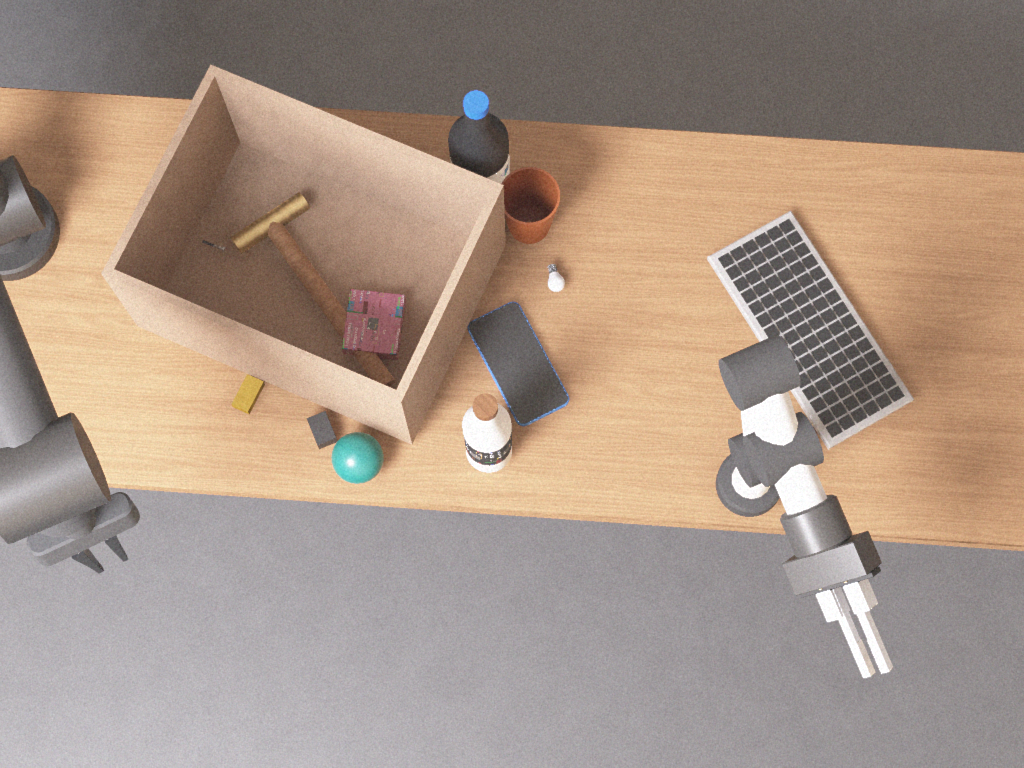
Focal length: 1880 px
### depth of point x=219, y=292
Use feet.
8.2

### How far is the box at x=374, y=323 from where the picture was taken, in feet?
8.0

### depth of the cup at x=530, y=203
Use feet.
8.2

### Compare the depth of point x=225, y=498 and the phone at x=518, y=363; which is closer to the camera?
phone at x=518, y=363

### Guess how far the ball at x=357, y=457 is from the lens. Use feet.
7.8

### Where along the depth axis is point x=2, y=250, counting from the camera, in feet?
8.1

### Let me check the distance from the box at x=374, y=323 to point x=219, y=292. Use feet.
0.7

